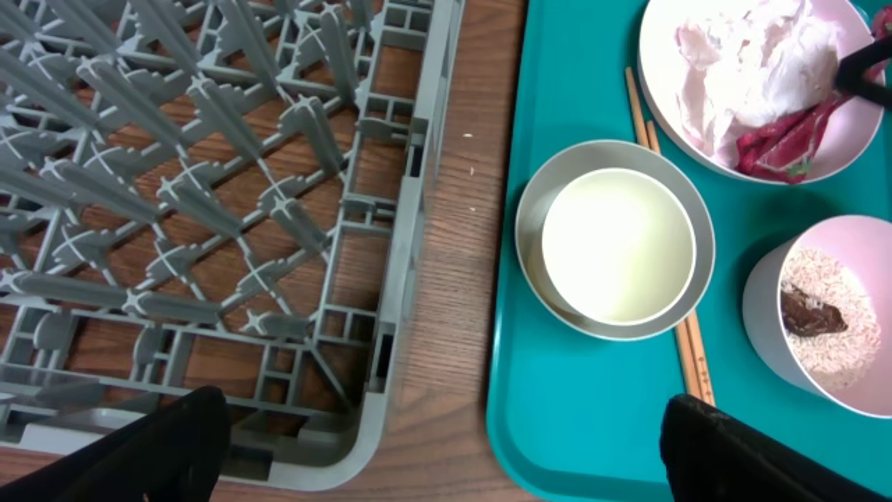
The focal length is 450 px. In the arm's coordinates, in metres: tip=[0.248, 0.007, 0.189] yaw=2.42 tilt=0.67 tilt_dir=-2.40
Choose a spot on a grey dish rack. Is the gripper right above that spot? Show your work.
Grey dish rack: at (81, 43)
Going straight down, the gripper lands at: (417, 370)
Offset right in the image ≈ -0.223 m
Offset up in the image ≈ 0.203 m
Image right, in the arm's axes = (cos(yaw), sin(yaw)) = (cos(2.42), sin(2.42)) = (-0.751, 0.661)
Image up, in the arm's axes = (-sin(yaw), cos(yaw)) = (-0.661, -0.751)
Move = offset right × image right + offset up × image up = -0.223 × (-0.751, 0.661) + 0.203 × (-0.661, -0.751) = (0.033, -0.300) m
Target = tip + move = (0.248, 0.007) + (0.033, -0.300) = (0.281, -0.293) m
Length of the move = √(0.033² + (-0.300)²) = 0.302 m
Lined up (within 0.02 m)? 0.302 ≥ 0.02, so no
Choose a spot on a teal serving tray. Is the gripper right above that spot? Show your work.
Teal serving tray: at (583, 389)
Going straight down, the gripper lands at: (417, 370)
Offset right in the image ≈ 0.108 m
Offset up in the image ≈ -0.012 m
Image right, in the arm's axes = (cos(yaw), sin(yaw)) = (cos(2.42), sin(2.42)) = (-0.751, 0.661)
Image up, in the arm's axes = (-sin(yaw), cos(yaw)) = (-0.661, -0.751)
Move = offset right × image right + offset up × image up = 0.108 × (-0.751, 0.661) + (-0.012) × (-0.661, -0.751) = (-0.073, 0.080) m
Target = tip + move = (0.248, 0.007) + (-0.073, 0.080) = (0.175, 0.087) m
Length of the move = √((-0.073)² + 0.080²) = 0.108 m
Lined up (within 0.02 m)? 0.108 ≥ 0.02, so no
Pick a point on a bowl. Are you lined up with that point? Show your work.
Bowl: at (602, 154)
Going straight down, the gripper lands at: (417, 370)
Offset right in the image ≈ 0.109 m
Offset up in the image ≈ 0.130 m
Image right, in the arm's axes = (cos(yaw), sin(yaw)) = (cos(2.42), sin(2.42)) = (-0.751, 0.661)
Image up, in the arm's axes = (-sin(yaw), cos(yaw)) = (-0.661, -0.751)
Move = offset right × image right + offset up × image up = 0.109 × (-0.751, 0.661) + 0.130 × (-0.661, -0.751) = (-0.168, -0.026) m
Target = tip + move = (0.248, 0.007) + (-0.168, -0.026) = (0.080, -0.019) m
Length of the move = √((-0.168)² + (-0.026)²) = 0.170 m
Lined up (within 0.02 m)? 0.170 ≥ 0.02, so no
